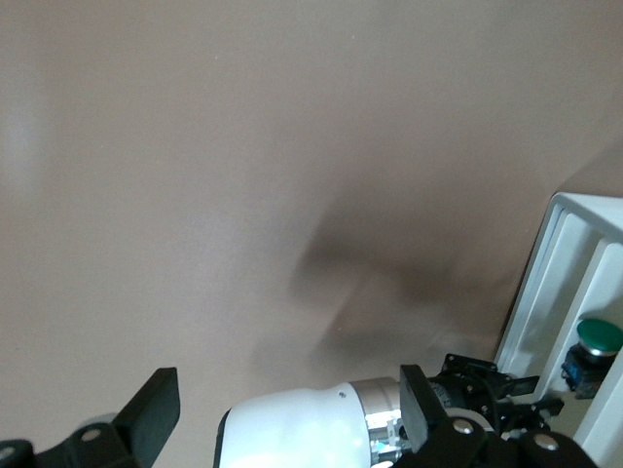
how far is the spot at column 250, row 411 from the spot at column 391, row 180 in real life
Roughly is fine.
I get 26 cm.
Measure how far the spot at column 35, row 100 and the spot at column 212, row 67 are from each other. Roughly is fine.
It comes to 19 cm.
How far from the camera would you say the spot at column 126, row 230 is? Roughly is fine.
Roughly 44 cm from the viewpoint.
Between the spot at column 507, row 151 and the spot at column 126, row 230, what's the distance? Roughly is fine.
Roughly 43 cm.
